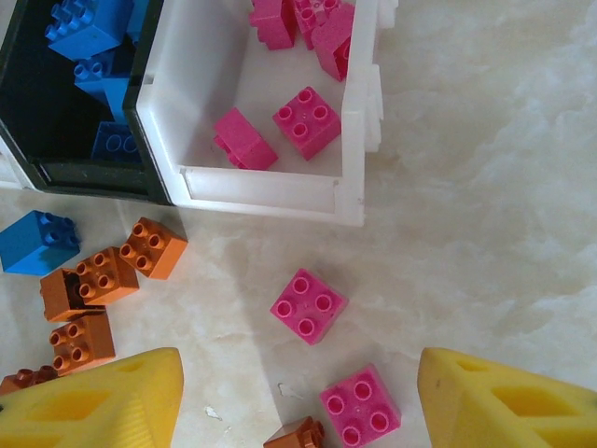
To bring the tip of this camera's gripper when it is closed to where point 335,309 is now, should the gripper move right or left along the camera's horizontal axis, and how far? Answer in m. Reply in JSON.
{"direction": "right", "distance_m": 0.019}

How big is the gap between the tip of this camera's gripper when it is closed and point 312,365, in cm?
13.3

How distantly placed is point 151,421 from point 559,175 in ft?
0.742

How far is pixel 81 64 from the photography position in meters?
0.265

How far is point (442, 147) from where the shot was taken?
8.77 inches

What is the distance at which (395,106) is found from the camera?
0.236 metres

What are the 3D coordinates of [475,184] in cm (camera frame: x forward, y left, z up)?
(21.3, -10.3, 2.5)

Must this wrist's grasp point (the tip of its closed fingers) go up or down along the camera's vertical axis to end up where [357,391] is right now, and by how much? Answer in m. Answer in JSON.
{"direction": "down", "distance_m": 0.049}

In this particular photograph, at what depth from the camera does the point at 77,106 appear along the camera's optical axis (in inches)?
10.88

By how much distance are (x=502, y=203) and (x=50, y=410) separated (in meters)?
0.219

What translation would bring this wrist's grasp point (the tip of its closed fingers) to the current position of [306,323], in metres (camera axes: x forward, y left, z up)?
(0.111, -0.004, -0.018)

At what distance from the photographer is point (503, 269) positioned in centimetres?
20.0

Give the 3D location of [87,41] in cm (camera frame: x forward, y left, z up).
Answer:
(23.9, 14.0, 12.3)

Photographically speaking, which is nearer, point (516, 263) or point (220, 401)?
point (516, 263)

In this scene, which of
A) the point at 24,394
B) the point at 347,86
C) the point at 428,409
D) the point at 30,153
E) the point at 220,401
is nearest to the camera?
the point at 24,394

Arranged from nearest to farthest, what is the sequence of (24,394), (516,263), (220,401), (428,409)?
1. (24,394)
2. (428,409)
3. (516,263)
4. (220,401)

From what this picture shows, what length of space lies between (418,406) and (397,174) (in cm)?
13.4

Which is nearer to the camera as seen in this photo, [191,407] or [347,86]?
[347,86]

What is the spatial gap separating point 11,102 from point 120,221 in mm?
102

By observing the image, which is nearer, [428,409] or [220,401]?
[428,409]

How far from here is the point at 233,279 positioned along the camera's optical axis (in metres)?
0.244

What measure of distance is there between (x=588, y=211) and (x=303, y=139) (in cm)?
16.1

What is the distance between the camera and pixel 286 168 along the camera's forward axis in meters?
0.246

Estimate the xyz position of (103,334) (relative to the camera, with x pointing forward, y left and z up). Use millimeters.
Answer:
(254, 137, -74)

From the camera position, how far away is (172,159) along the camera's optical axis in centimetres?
21.2

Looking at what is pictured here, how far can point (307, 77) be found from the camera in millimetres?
257

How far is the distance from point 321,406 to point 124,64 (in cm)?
26.4
